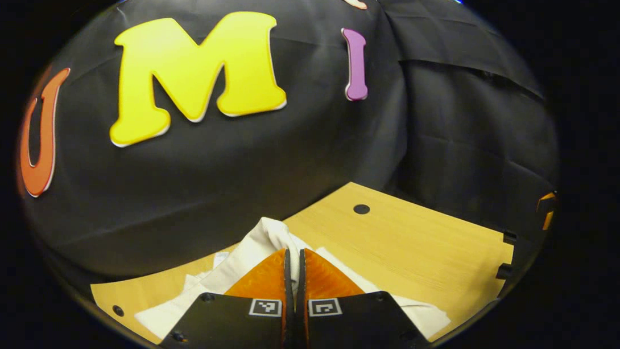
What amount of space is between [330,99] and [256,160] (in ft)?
0.940

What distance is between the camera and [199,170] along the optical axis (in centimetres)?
31.4

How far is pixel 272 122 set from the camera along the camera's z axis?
392mm

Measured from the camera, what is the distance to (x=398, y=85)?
0.659 metres

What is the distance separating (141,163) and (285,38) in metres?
0.453

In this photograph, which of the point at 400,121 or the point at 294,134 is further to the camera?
the point at 400,121

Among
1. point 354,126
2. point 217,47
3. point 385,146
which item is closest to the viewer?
point 217,47

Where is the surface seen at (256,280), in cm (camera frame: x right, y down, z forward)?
(-2.9, 6.8, 8.4)

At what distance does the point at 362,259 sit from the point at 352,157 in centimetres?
40.5

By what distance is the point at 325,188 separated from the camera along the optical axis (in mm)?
600

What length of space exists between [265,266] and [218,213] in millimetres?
323

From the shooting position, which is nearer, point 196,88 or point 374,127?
point 196,88

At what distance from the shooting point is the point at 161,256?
0.279 m

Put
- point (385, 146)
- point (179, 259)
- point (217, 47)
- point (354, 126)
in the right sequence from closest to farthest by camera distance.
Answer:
point (217, 47)
point (179, 259)
point (354, 126)
point (385, 146)

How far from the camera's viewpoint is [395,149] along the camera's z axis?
0.750 m

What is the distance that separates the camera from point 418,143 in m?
0.728

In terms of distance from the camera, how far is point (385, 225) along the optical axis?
0.472 metres

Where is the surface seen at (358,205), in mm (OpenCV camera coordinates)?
(162, 116, 578)

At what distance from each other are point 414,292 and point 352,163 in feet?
1.722

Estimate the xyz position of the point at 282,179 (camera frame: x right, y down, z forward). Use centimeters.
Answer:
(-7.0, 1.3, 46.8)

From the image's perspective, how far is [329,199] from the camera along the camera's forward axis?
2.045 ft

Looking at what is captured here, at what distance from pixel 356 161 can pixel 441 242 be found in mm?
446

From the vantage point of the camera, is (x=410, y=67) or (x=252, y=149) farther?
(x=410, y=67)
